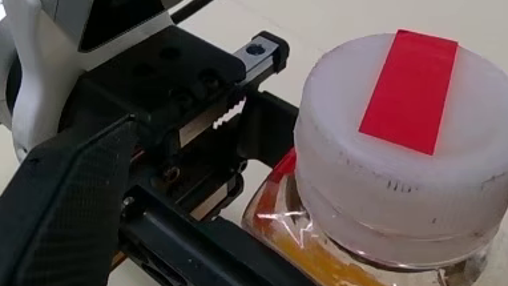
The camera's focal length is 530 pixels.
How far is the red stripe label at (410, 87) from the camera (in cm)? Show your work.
Actual span ≈ 1.2 cm
Edges: (380, 78), (444, 99)
Apparent span = sqrt((444 - 380)^2 + (99 - 78)^2) = 67 px
Distance = focal length * actual span / apparent span = 530 * 1.2 / 67 = 9.5 cm
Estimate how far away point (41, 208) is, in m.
0.065
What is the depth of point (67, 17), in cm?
12.1
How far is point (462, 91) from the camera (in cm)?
9.3
